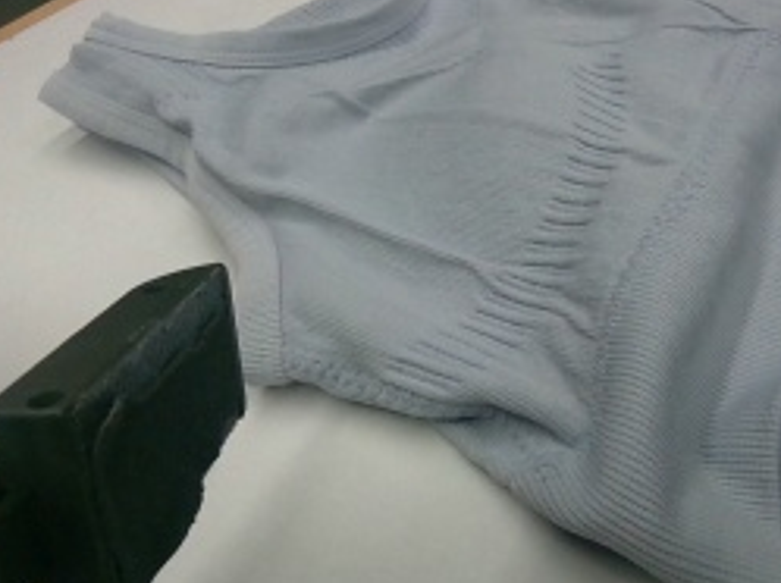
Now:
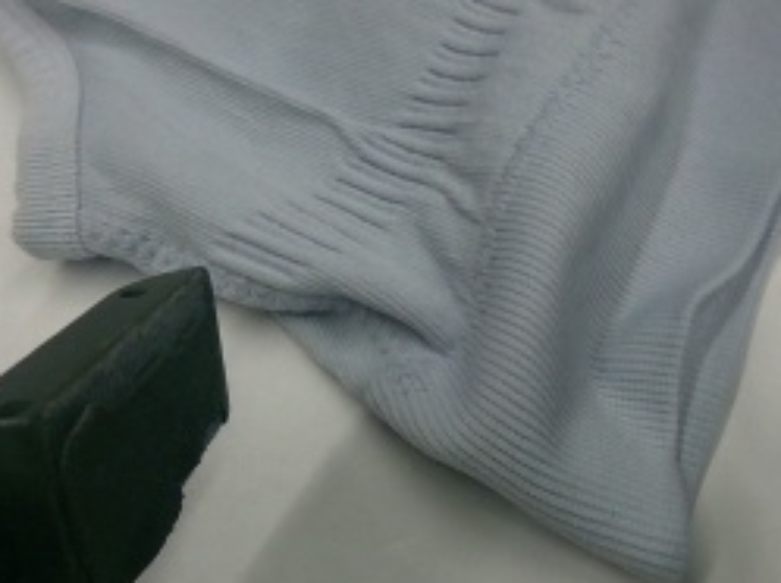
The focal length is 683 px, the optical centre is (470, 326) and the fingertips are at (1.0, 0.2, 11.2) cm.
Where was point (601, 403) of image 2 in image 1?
[710, 482]
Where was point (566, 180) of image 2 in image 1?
[663, 300]
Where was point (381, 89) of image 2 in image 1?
[506, 237]
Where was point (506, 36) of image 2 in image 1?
[605, 188]
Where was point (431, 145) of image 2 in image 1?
[550, 278]
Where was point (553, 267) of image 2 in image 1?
[658, 371]
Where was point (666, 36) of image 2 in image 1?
[739, 174]
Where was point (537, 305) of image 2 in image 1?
[647, 401]
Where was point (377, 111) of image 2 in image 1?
[505, 254]
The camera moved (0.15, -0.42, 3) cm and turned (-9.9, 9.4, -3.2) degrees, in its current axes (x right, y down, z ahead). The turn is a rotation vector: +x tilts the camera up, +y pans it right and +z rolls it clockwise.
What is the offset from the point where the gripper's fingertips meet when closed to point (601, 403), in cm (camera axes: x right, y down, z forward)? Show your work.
In image 1: (710, 482)
Lens distortion: small
With the camera's turn undone = (710, 482) rotated by (9.9, -9.4, 3.2) degrees = (580, 367)
Shift in y = 367 − 403 = -36 px
Pixels from centre = 367 − 326 = 41 px
Depth = (focal length × move down − pixels from centre × move ahead) ÷ shift = (683 × (-0.42) − 41 × 3) ÷ (-36) = (-286.86 − 123) ÷ (-36) = -409.86 ÷ (-36) = 11.4 cm
Right of the camera = (x − centre x) × depth ÷ focal length = (601 − 470) × 11.4 ÷ 683 = 2.2 cm
Down from the camera = (y − centre y) × depth ÷ focal length = (403 − 326) × 11.4 ÷ 683 = 1.3 cm
Offset = (right, down, depth) − fingertips = (2.2, 1.3, 11.4) − (1.0, 0.2, 11.2) = (1.2, 1.1, 0.2) cm
Between the fingers? maybe
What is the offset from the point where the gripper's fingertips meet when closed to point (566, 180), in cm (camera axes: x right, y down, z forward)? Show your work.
In image 1: (663, 300)
Lens distortion: small, but the point shifts too little to triangulate reliably
Estimated depth ≈ 13.3 cm
Right of the camera = (x − centre x) × depth ÷ focal length = (566 − 470) × 13.3 ÷ 683 = 1.9 cm
Down from the camera = (y − centre y) × depth ÷ focal length = (180 − 326) × 13.3 ÷ 683 = -2.8 cm
Offset = (right, down, depth) − fingertips = (1.9, -2.8, 13.3) − (1.0, 0.2, 11.2) = (0.9, -3.0, 2.1) cm
Between the fingers? no
